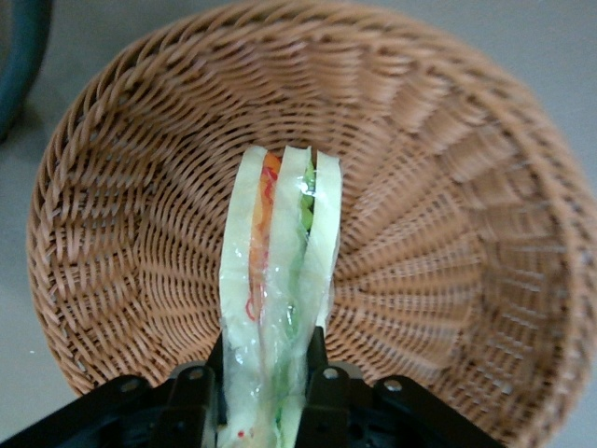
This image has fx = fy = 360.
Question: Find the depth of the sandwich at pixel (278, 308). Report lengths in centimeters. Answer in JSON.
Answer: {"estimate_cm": 15}

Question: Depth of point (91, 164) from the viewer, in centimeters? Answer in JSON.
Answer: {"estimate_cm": 19}

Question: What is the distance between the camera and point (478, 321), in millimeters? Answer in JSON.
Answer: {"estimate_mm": 217}

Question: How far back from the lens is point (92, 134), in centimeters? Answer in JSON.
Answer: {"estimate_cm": 18}

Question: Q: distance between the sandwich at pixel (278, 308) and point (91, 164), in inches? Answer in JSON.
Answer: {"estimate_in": 5}

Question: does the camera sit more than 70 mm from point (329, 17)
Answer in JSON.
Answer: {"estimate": true}

